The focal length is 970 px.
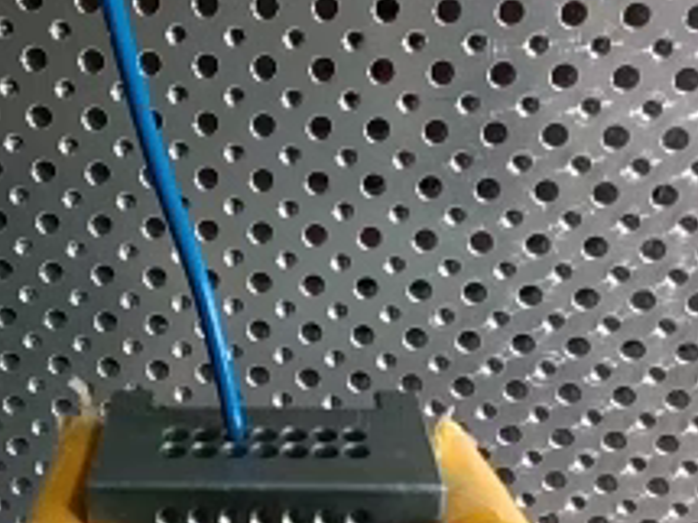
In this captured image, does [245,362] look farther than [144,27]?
Yes

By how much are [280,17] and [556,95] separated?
0.10 m

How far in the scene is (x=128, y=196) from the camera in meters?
0.36

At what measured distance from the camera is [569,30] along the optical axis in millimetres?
335

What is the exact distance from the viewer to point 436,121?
0.35 metres

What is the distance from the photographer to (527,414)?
38.9 centimetres

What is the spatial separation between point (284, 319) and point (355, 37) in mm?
107

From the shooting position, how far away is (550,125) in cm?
34.7

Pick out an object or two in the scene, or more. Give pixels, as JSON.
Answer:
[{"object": "blue cable", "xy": [167, 180]}, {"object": "dark connector", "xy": [264, 466]}]

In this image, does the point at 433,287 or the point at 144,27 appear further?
the point at 433,287

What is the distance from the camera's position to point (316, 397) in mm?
386

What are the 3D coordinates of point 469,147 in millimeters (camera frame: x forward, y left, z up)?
(349, -41, 39)

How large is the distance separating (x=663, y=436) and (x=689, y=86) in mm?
139

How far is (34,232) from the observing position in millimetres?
358

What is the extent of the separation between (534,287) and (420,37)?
10.2 cm

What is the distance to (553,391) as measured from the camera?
0.39m

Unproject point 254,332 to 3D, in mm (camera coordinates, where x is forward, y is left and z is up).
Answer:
(378, 37, -28)
